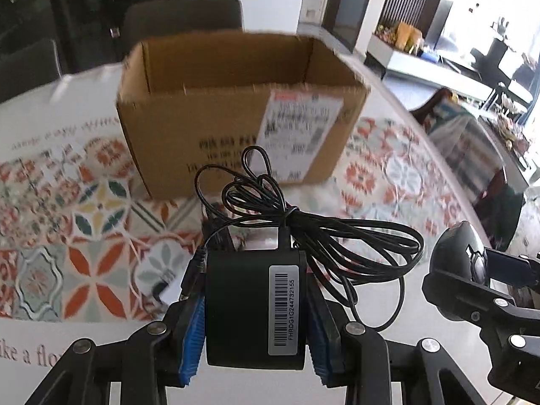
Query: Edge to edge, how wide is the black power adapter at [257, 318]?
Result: Approximately 4.0 centimeters.
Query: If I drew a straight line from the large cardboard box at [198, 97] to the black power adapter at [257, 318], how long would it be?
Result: Approximately 16.7 centimeters.
